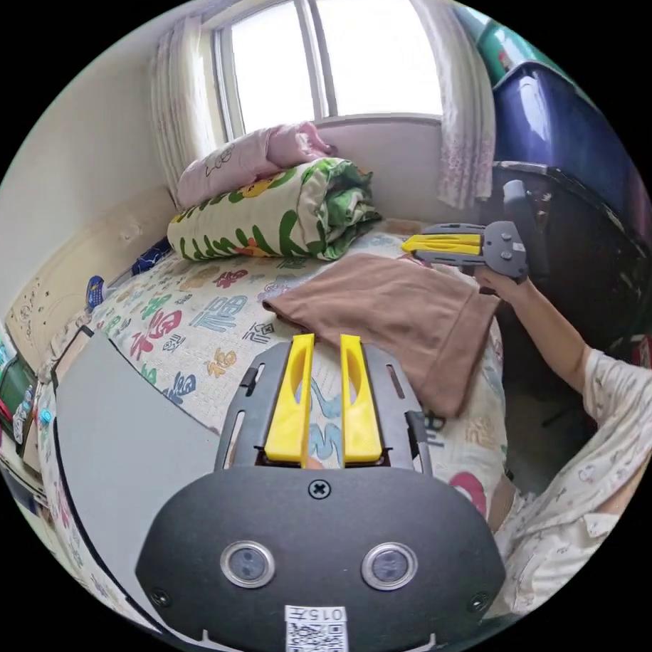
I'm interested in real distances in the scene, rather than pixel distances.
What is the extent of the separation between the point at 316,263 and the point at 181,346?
55.3 cm

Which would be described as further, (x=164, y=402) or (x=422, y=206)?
(x=422, y=206)

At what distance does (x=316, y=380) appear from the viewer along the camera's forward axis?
364 millimetres

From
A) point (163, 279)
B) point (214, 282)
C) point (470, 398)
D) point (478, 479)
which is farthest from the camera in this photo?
point (163, 279)

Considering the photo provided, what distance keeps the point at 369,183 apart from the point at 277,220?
0.705 meters

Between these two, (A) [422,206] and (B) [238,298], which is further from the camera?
(A) [422,206]

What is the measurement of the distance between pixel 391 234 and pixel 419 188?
1.283 feet

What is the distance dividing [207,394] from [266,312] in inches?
10.94

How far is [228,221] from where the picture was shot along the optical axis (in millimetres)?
743

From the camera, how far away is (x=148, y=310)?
71.7cm

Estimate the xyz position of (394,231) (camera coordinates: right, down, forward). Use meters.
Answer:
(0.344, -0.473, 0.907)

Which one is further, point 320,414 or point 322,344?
point 322,344

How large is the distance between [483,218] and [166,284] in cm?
176.0

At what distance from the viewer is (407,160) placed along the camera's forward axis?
832mm

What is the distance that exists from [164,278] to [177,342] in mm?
800

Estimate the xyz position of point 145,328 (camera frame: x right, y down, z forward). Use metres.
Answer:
(-0.726, 0.004, 0.606)

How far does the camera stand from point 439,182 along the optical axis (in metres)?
0.788

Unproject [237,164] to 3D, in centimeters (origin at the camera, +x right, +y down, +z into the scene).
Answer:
(-39.2, -72.5, 66.6)

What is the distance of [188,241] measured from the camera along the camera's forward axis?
35.75 inches

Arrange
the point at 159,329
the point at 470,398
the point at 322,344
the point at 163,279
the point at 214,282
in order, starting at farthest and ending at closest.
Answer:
the point at 163,279, the point at 214,282, the point at 159,329, the point at 322,344, the point at 470,398

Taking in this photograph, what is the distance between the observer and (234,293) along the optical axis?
2.183ft

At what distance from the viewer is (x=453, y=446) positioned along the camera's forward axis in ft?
0.791

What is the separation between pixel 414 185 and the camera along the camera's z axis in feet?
2.946
